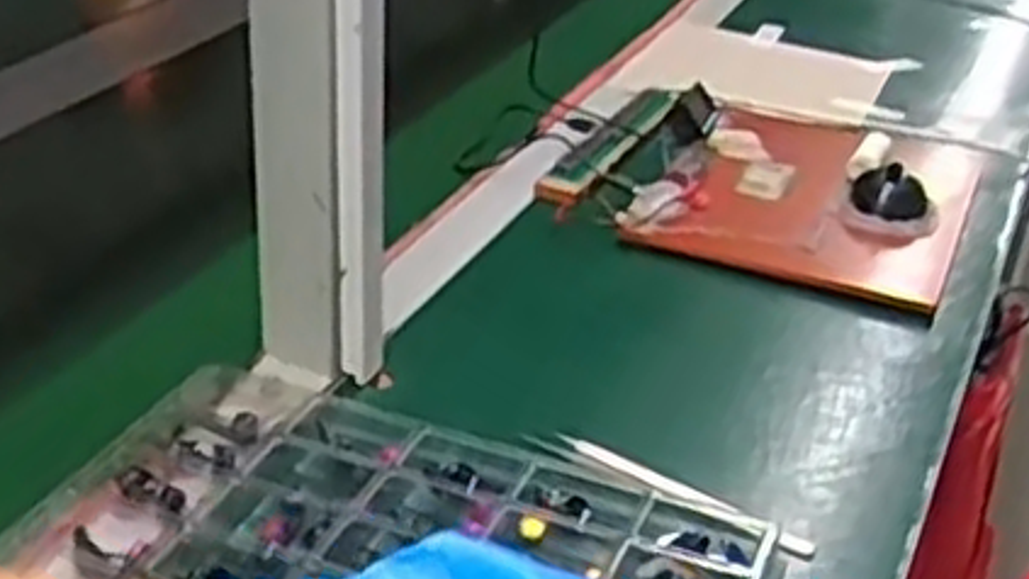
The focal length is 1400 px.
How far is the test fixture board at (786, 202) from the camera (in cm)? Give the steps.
Edge pixels: (558, 159), (953, 253)
Actual size: about 27.9 cm
Size in the image = sqrt((953 - 558)^2 + (253 - 159)^2) = 406 px
Depth = focal length * actual size / size in the image = 1400 * 27.9 / 406 = 96.2 cm
